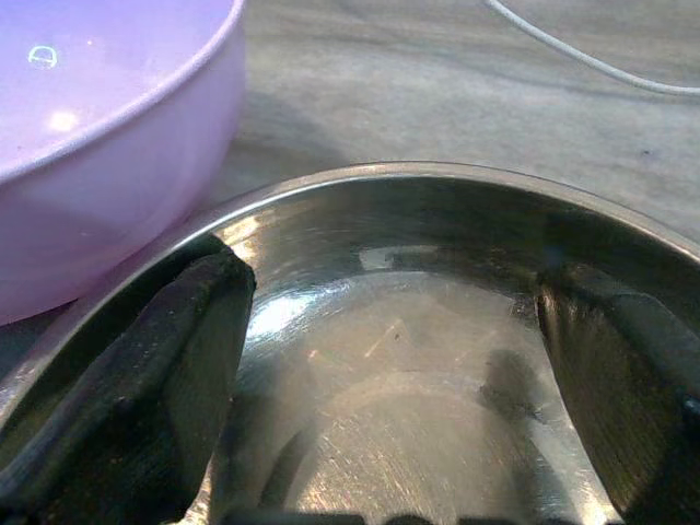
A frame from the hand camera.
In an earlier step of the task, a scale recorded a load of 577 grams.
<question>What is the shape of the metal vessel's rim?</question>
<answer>Round.</answer>
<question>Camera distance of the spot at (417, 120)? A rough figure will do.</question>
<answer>roughly 0.17 metres</answer>
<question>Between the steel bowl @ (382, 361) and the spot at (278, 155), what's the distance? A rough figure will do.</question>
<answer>roughly 0.08 metres</answer>
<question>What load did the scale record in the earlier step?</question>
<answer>The scale recorded a load of 577 grams.</answer>
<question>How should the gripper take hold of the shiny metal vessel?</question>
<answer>It should grasp the rim with one finger on each side of the wall and lift slowly to keep the vessel level.</answer>
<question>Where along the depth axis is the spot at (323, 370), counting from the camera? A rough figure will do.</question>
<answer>roughly 0.11 metres</answer>
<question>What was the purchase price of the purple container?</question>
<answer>Cannot be determined from the photo.</answer>
